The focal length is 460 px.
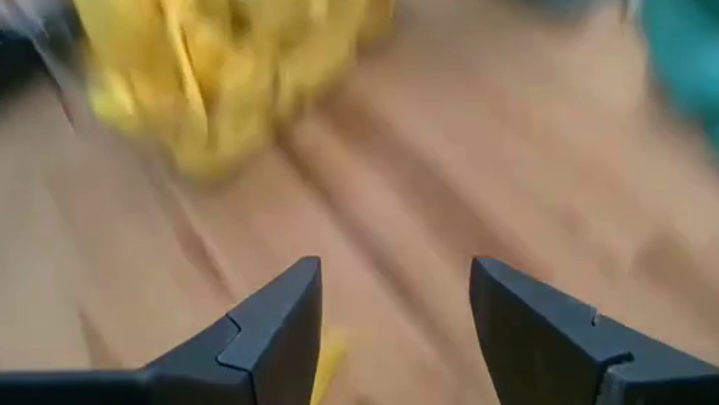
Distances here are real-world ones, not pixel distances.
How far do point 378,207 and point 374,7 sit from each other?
0.166m

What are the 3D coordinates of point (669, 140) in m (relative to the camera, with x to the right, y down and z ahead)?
(0.224, -0.045, 0.330)

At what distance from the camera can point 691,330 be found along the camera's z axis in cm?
28.5

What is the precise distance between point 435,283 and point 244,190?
6.67 inches

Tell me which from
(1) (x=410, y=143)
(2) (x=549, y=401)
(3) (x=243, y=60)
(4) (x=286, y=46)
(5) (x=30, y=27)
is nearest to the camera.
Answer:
(2) (x=549, y=401)

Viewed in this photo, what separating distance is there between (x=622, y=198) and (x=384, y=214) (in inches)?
6.60

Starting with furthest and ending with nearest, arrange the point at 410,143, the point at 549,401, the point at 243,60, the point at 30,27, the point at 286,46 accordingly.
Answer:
1. the point at 30,27
2. the point at 410,143
3. the point at 286,46
4. the point at 243,60
5. the point at 549,401

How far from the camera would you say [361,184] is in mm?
360

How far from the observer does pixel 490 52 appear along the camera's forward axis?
15.14 inches

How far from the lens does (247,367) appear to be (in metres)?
0.058

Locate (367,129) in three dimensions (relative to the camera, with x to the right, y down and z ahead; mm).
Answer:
(6, -60, 378)

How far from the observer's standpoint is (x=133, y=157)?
40.8cm

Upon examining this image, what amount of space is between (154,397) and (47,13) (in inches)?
22.28

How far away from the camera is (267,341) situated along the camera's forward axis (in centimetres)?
6.5

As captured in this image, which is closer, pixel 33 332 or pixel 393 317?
pixel 393 317

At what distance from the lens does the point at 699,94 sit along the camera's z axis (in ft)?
1.032

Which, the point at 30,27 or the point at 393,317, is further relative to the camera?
the point at 30,27

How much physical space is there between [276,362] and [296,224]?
0.963 feet

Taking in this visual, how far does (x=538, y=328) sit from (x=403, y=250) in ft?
0.857

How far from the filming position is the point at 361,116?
38.3 cm

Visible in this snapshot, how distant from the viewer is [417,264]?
330mm

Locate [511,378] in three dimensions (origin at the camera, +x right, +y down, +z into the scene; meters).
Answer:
(0.028, 0.033, 0.086)

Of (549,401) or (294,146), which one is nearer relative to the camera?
(549,401)
